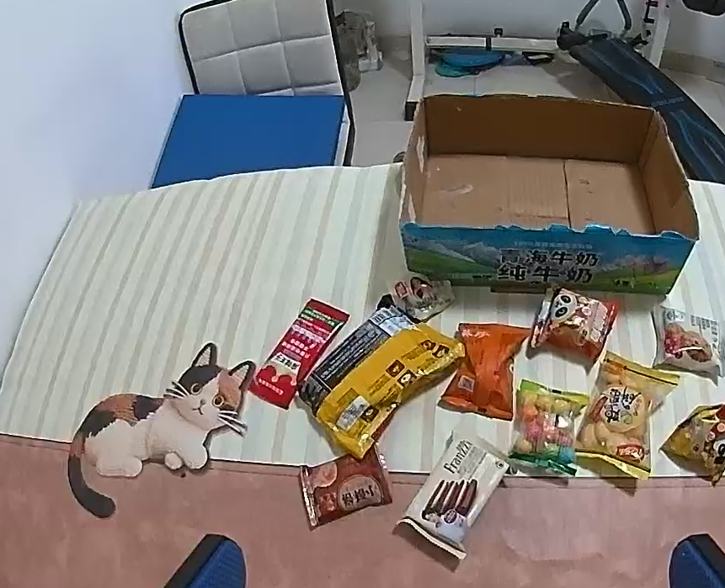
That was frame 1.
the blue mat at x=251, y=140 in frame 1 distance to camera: 43.0 inches
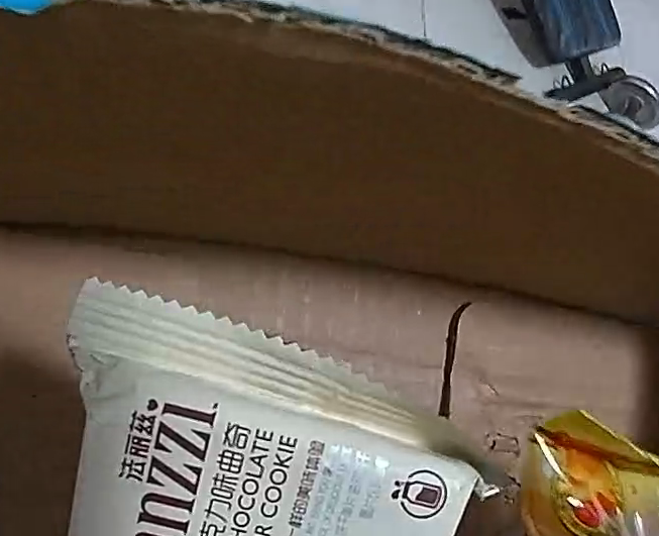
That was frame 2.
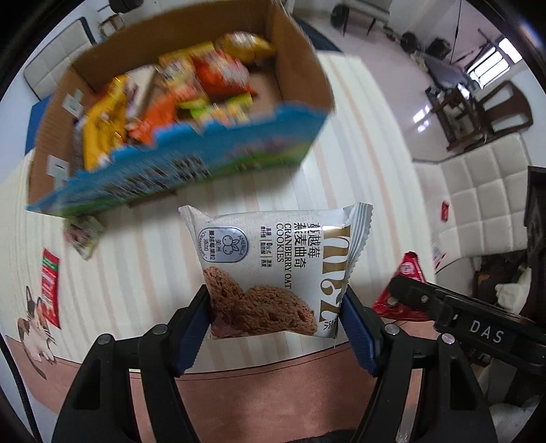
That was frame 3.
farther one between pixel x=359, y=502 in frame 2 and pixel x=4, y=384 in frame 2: pixel x=4, y=384 in frame 2
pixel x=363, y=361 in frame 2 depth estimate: 7.6 inches
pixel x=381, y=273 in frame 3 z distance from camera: 9.9 inches
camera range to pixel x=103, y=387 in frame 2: 3.3 inches
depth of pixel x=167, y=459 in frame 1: 20.8 inches
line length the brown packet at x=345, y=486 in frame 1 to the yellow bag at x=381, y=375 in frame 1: 4.5 inches
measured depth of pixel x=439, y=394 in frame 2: 7.9 inches
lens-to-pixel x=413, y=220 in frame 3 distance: 10.4 inches
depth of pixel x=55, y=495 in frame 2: 6.1 inches
